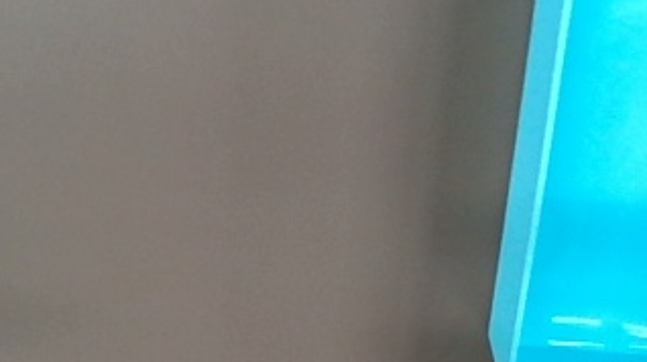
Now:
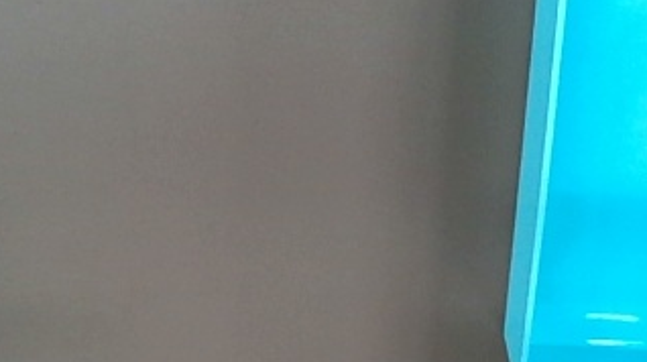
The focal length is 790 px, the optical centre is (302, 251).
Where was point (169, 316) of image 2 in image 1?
[156, 306]
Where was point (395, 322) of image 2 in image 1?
[382, 320]
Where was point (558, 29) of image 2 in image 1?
[562, 35]
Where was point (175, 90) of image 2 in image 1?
[172, 79]
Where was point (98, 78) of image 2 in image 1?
[94, 63]
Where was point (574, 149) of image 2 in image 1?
[565, 155]
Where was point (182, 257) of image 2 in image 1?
[171, 247]
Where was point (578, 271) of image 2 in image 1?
[564, 275]
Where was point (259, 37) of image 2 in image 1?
[259, 30]
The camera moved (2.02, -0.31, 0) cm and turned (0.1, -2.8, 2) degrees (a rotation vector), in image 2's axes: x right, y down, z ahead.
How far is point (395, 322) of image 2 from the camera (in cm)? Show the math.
Same point in image 1: (382, 320)
Lens distortion: small
Corrected for the turn = (382, 320) rotated by (-0.1, 2.8, -2) degrees = (424, 318)
Shift in x = 424 − 395 = 29 px
Pixels from centre = 424 − 302 = 122 px
Depth = (focal length × move right − pixels from centre × move ahead) ÷ shift = (790 × 2.02 − 122 × 0) ÷ 29 = (1595.8 − 0) ÷ 29 = 1595.8 ÷ 29 = 55.0 cm
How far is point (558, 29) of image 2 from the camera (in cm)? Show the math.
Same point in image 1: (562, 35)
Lens distortion: small
Corrected for the turn = (562, 35) rotated by (-0.1, 2.8, -2) degrees = (598, 23)
Shift in x = 598 − 558 = 40 px
Pixels from centre = 598 − 302 = 296 px
Depth = (focal length × move right − pixels from centre × move ahead) ÷ shift = (790 × 2.02 − 296 × 0) ÷ 40 = (1595.8 − 0) ÷ 40 = 1595.8 ÷ 40 = 39.9 cm
